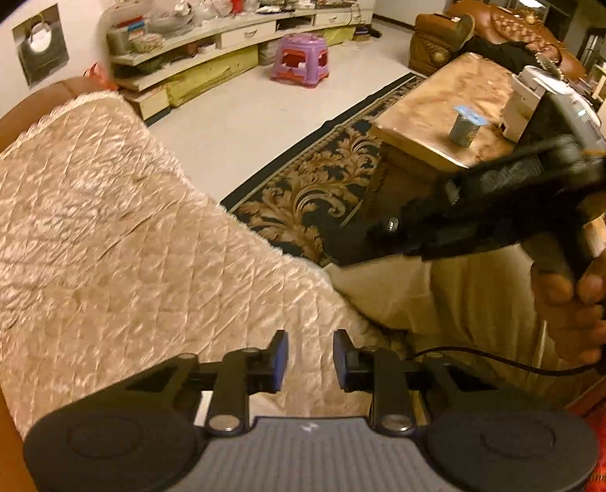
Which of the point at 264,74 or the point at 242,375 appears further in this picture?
the point at 264,74

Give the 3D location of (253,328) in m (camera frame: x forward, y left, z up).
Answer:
(0.340, 0.060, -0.098)

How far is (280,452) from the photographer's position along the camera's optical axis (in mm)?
48

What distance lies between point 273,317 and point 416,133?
401 millimetres

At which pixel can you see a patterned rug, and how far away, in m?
(308, 196), 1.000 m

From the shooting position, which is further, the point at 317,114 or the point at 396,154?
the point at 317,114

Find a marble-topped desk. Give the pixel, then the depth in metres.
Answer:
(435, 105), 0.568 metres

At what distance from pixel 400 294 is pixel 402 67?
2.34 meters

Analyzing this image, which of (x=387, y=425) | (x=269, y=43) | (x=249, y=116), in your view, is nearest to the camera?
(x=387, y=425)

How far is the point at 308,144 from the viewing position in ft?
3.89

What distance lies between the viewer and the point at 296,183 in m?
1.04

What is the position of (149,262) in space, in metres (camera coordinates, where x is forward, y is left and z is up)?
(0.380, 0.219, -0.020)

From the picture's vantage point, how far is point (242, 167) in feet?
3.55

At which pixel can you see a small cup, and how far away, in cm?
[465,126], 44.1 cm

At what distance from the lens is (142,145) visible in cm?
46.8

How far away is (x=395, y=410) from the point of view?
0.195 feet

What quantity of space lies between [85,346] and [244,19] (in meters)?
1.80

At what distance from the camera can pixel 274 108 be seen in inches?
53.48

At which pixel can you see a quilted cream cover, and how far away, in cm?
[109, 236], 39.7 cm

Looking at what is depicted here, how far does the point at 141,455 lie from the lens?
4.1 cm

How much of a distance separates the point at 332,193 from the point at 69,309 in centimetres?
86.0
